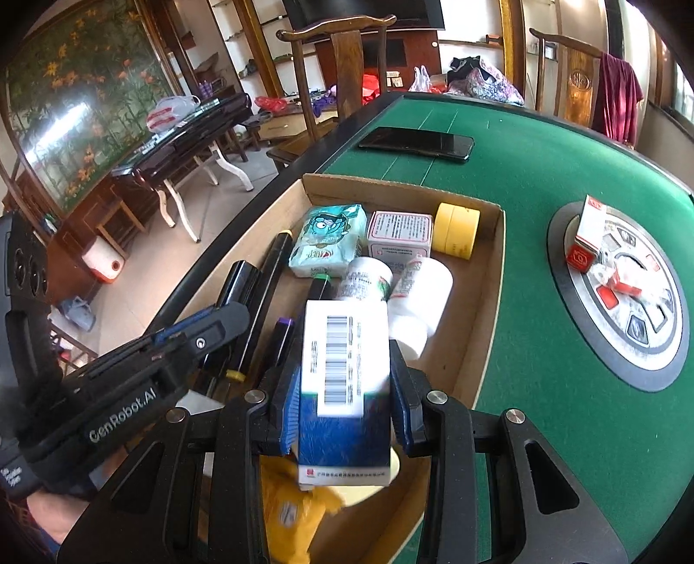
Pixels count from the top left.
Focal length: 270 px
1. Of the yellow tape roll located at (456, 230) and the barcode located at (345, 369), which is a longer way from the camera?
the yellow tape roll
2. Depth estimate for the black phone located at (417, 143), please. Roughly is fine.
32 cm
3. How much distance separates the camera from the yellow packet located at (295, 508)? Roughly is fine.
8 cm
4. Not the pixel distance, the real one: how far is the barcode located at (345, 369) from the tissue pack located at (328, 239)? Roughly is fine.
14 cm
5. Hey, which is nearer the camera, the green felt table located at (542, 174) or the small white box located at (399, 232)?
the small white box
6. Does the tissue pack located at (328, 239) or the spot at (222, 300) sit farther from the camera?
the tissue pack located at (328, 239)
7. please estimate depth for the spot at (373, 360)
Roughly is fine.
10 cm
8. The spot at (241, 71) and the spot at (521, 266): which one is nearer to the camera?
the spot at (521, 266)
